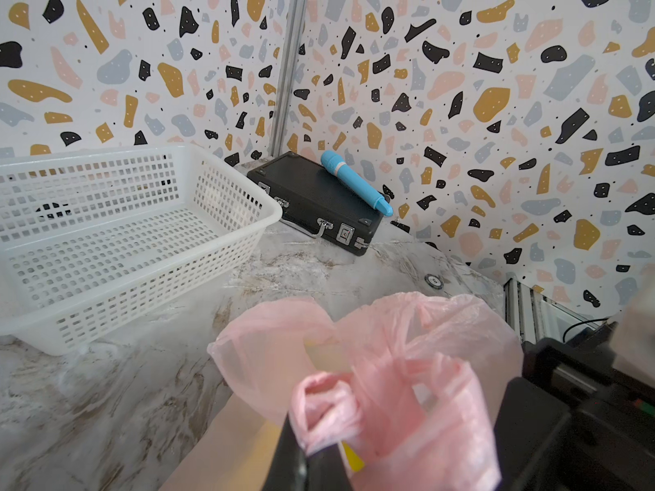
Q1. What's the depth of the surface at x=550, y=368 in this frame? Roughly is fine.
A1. approx. 13 cm

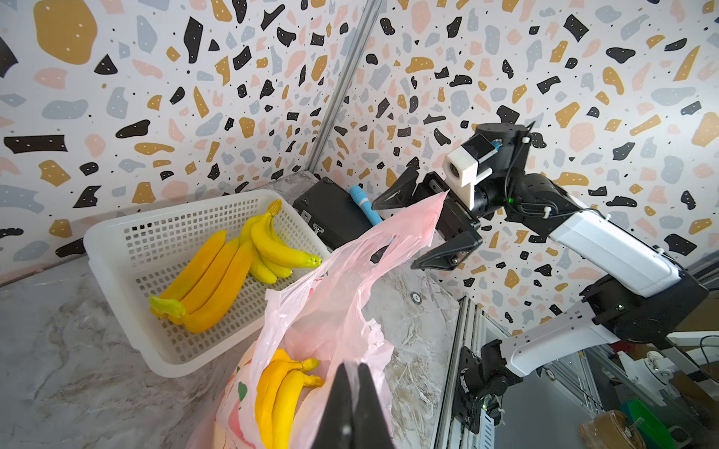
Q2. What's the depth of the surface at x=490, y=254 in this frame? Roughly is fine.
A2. approx. 81 cm

